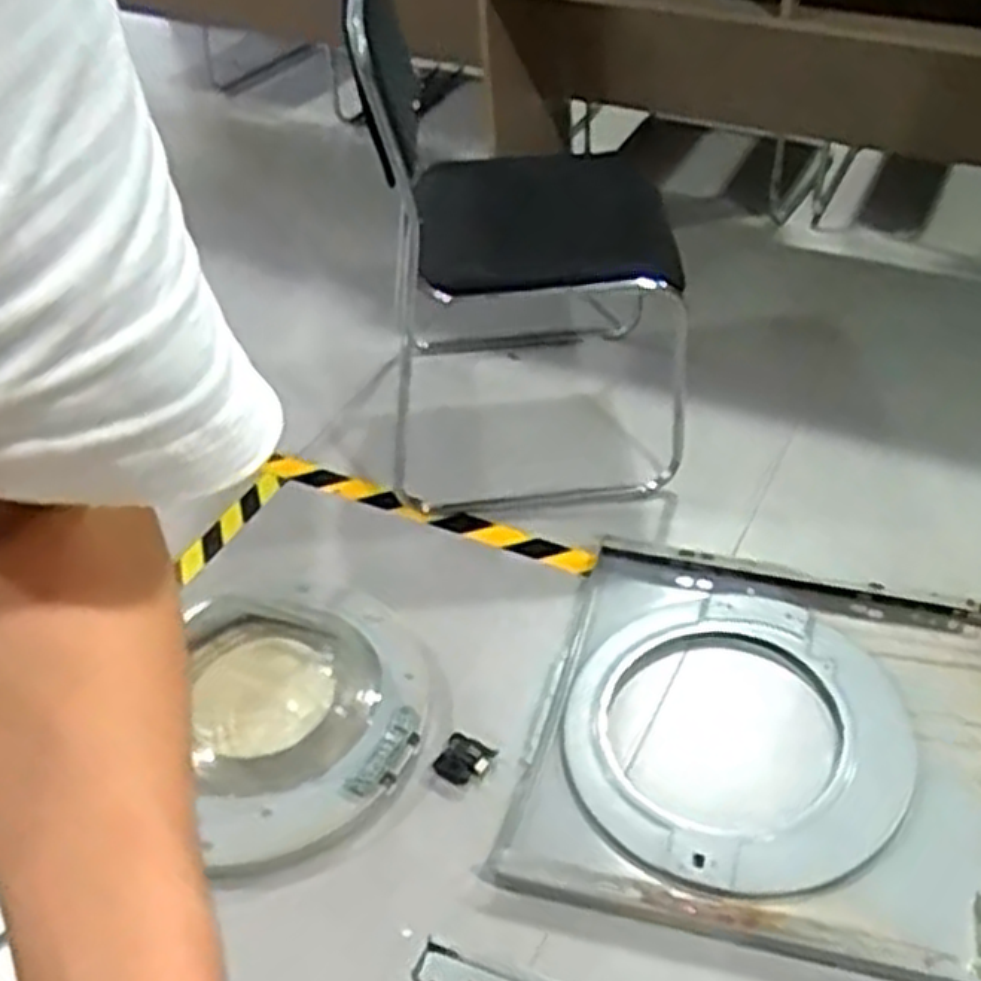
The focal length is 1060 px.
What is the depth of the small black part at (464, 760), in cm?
135.2
